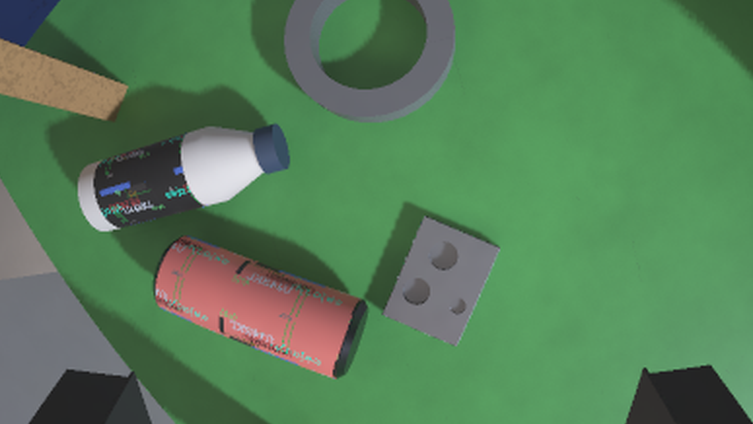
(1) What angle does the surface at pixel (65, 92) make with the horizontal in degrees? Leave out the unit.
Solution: 90
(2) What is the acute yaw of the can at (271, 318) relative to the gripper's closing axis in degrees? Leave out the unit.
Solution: 18
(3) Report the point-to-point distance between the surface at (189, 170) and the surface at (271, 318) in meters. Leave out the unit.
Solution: 0.10
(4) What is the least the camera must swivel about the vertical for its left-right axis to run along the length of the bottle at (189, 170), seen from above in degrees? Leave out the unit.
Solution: 13
